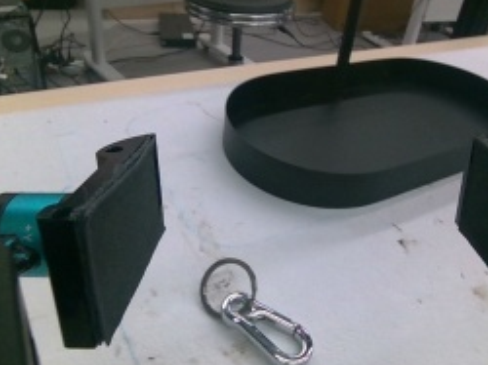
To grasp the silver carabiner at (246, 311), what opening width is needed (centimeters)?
1.9 cm

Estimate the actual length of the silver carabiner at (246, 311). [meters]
0.051 m

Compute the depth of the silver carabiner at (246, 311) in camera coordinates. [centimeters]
21.3 cm

